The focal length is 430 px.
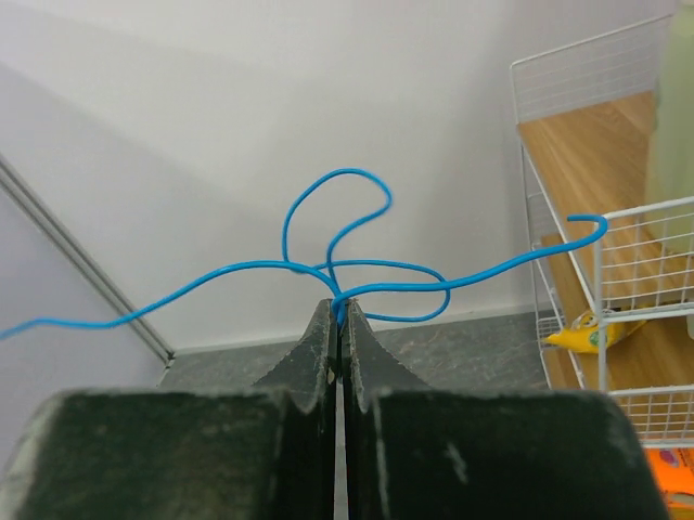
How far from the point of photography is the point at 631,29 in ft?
1.733

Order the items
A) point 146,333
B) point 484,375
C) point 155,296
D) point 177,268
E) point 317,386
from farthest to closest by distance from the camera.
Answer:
1. point 146,333
2. point 155,296
3. point 177,268
4. point 484,375
5. point 317,386

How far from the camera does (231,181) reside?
2.518 ft

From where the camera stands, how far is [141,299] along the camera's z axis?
1.020 m

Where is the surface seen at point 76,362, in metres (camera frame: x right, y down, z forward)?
(-0.582, 0.221, 0.909)

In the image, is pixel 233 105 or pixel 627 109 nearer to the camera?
pixel 627 109

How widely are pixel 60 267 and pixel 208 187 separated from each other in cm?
41.4

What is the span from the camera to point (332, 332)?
0.389 feet

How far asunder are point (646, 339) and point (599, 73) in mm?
370

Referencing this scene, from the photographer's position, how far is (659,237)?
26.6 cm

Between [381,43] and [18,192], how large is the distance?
0.770 metres

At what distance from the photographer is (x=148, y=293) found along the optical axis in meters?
0.998

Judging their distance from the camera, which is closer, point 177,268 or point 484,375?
point 484,375

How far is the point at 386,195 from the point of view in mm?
735

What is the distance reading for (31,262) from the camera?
858 mm

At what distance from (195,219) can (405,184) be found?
41.8cm

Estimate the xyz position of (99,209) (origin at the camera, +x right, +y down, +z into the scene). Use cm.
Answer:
(-50.5, -10.5, 86.4)

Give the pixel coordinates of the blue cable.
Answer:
(347, 170)
